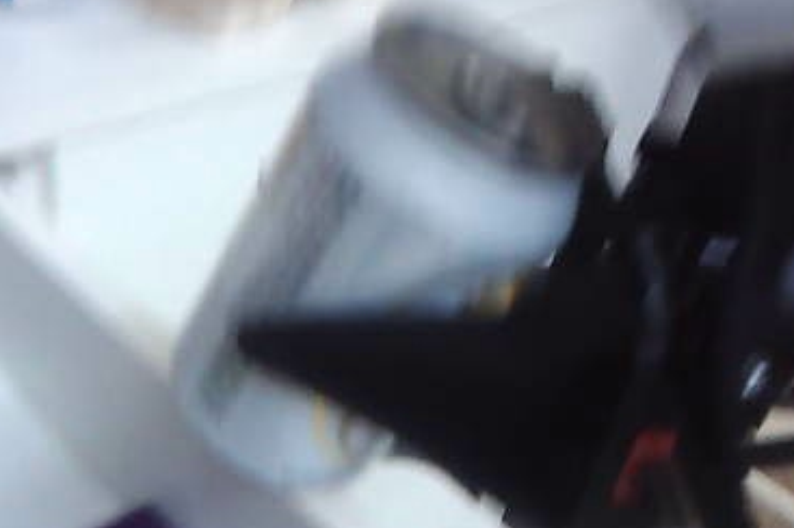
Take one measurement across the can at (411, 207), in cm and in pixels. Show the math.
True size ≈ 12.1 cm
Edge pixels: (258, 478), (502, 50)
Size in the image = sqrt((502 - 258)^2 + (478 - 50)^2) = 493 px
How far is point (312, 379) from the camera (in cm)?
21.8
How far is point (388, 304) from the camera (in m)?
0.210
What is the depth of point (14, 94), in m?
0.460
